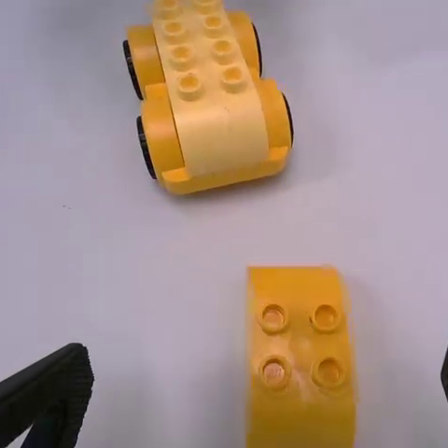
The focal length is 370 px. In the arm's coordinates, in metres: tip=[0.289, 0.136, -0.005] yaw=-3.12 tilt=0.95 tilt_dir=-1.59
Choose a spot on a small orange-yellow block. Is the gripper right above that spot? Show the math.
Small orange-yellow block: pixel (300, 374)
Going straight down, the gripper lands at: (264, 367)
Error right in the picture ≈ 0.010 m
Error up in the picture ≈ -0.002 m
Picture right, in the arm's axes = (cos(yaw), sin(yaw)) = (cos(-3.12), sin(-3.12)) = (-1.000, -0.022)
Picture up, in the arm's axes = (-sin(yaw), cos(yaw)) = (0.022, -1.000)
Move = error right · picture right + error up · picture up = 0.010 · (-1.000, -0.022) + (-0.002) · (0.022, -1.000) = (-0.010, 0.002) m
Target = tip + move = (0.289, 0.136) + (-0.010, 0.002) = (0.279, 0.138) m
Distance to move = √((-0.010)² + 0.002²) = 0.010 m
Lined up (within 0.02 m)? 0.010 < 0.02, so yes
